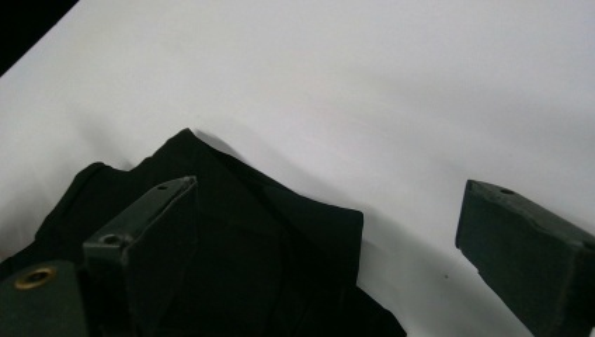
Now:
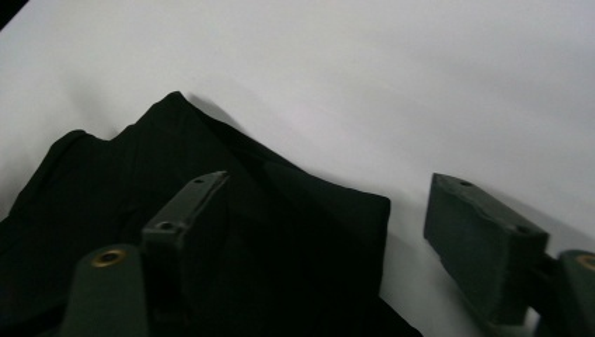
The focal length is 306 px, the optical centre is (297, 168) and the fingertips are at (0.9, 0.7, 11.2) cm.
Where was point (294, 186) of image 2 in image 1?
[291, 206]
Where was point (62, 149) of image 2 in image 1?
[85, 179]
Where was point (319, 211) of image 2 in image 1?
[312, 226]
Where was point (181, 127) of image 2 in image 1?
[194, 158]
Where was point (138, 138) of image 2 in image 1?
[155, 168]
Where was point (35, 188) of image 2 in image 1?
[61, 213]
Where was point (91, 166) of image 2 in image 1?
[110, 195]
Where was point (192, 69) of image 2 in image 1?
[197, 108]
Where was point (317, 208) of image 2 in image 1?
[310, 223]
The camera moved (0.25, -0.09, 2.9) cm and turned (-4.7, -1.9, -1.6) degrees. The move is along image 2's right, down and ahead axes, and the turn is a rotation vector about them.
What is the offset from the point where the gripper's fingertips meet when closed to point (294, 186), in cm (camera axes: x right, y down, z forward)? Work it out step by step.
Match in image 1: (291, 206)
Lens distortion: small
With the camera's turn undone = (291, 206) rotated by (4.7, 1.9, 1.6) degrees = (300, 181)
Disparity in x = 300 - 294 = 6 px, too small to triangulate
Estimated depth ≈ 11.6 cm
Right of the camera = (x - centre x) × depth / focal length = (294 - 297) × 11.6 / 306 = -0.1 cm
Down from the camera = (y - centre y) × depth / focal length = (186 - 168) × 11.6 / 306 = 0.7 cm
From the fingertips = (right, down, depth) - fingertips = (-0.1, 0.7, 11.6) - (0.9, 0.7, 11.2) = (-1.0, 0.0, 0.4) cm
Between the fingers? yes
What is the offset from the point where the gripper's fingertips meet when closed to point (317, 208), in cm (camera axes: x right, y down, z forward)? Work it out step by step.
Match in image 1: (310, 223)
Lens distortion: small
With the camera's turn undone = (310, 223) rotated by (4.7, 1.9, 1.6) degrees = (319, 198)
Disparity in y = 198 - 208 = -10 px
Pixels from centre = 198 - 168 = 30 px
Depth = (focal length × move down - pixels from centre × move ahead) / disparity = (306 × (-0.09) - 30 × 2.9) / (-10) = (-27.54 - 87) / (-10) = -114.54 / (-10) = 11.5 cm
Right of the camera = (x - centre x) × depth / focal length = (317 - 297) × 11.5 / 306 = 0.8 cm
Down from the camera = (y - centre y) × depth / focal length = (208 - 168) × 11.5 / 306 = 1.5 cm
From the fingertips = (right, down, depth) - fingertips = (0.8, 1.5, 11.5) - (0.9, 0.7, 11.2) = (-0.1, 0.8, 0.3) cm
Between the fingers? yes
